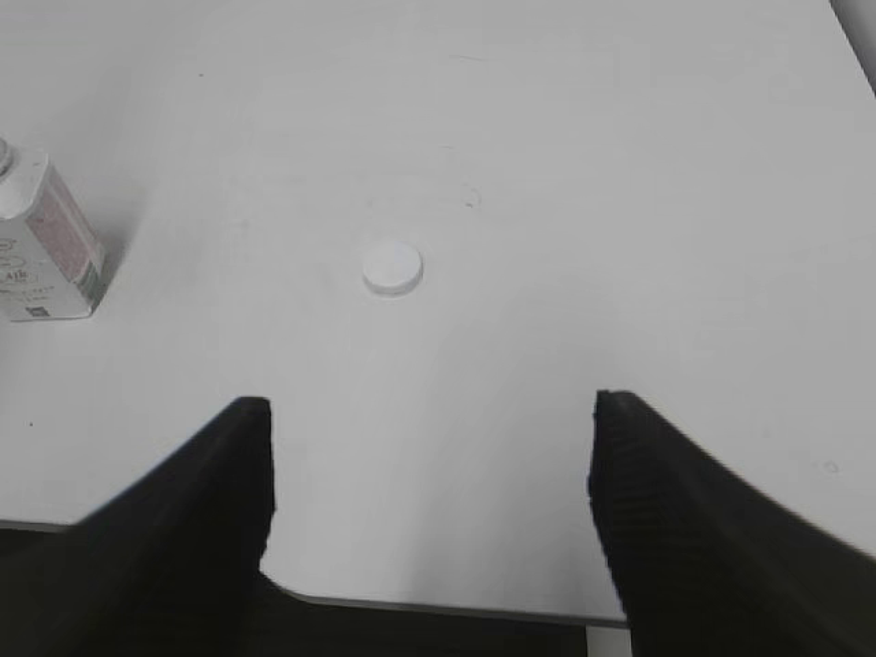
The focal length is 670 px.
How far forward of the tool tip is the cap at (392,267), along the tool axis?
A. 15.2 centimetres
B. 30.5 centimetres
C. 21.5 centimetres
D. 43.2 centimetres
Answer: B
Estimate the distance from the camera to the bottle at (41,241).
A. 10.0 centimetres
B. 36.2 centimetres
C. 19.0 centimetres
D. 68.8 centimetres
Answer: B
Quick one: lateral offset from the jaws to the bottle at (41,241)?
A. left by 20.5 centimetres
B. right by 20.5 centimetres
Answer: A
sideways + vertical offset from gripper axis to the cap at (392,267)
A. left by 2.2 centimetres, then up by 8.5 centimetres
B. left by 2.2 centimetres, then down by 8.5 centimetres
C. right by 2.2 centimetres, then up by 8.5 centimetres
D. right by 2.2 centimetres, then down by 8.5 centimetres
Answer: B
